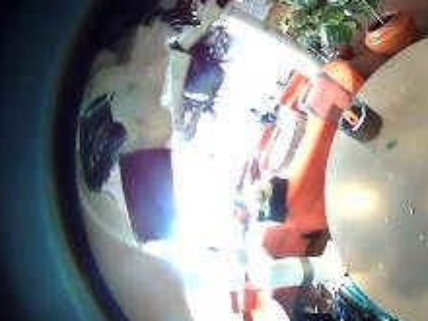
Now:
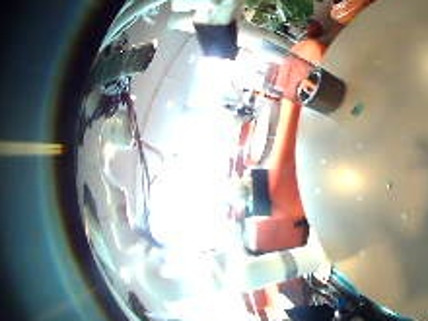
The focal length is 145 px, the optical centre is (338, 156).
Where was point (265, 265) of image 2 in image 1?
[285, 268]
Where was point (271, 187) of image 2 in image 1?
[289, 197]
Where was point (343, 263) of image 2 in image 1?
[358, 276]
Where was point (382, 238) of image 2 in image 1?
[399, 256]
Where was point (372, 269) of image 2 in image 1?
[386, 282]
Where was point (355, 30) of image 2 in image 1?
[394, 68]
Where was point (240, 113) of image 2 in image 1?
[263, 119]
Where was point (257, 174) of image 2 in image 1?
[278, 182]
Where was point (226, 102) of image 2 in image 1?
[252, 106]
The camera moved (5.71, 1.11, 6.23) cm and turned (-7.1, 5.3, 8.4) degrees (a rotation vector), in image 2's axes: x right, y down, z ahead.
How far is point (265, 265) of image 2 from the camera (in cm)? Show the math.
Match in image 1: (285, 268)
Lens distortion: too large to triangulate
Depth ≈ 32.8 cm
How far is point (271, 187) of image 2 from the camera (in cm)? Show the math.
Match in image 1: (289, 197)
Lens distortion: too large to triangulate
Depth ≈ 102.2 cm
